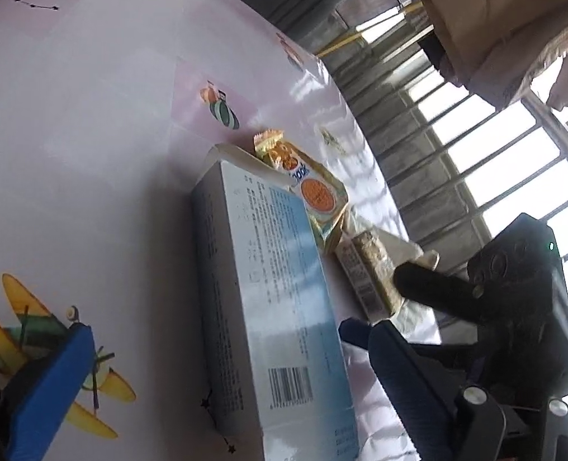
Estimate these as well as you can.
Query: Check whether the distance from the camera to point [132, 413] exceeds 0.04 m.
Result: yes
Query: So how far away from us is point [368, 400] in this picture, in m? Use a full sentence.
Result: The depth of point [368, 400] is 0.219 m.
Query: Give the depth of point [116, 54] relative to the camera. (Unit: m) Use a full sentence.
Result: Point [116, 54] lies at roughly 0.193 m from the camera.
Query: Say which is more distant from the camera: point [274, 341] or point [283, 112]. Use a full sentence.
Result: Ranking point [274, 341] and point [283, 112] by depth, the farther comes out as point [283, 112].
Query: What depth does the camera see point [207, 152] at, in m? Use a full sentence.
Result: Point [207, 152] sits 0.219 m from the camera.
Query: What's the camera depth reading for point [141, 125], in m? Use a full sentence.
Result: Along the camera's viewing axis, point [141, 125] is 0.180 m out.
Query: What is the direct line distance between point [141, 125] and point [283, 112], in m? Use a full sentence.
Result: Point [283, 112] lies at a distance from point [141, 125] of about 0.215 m.
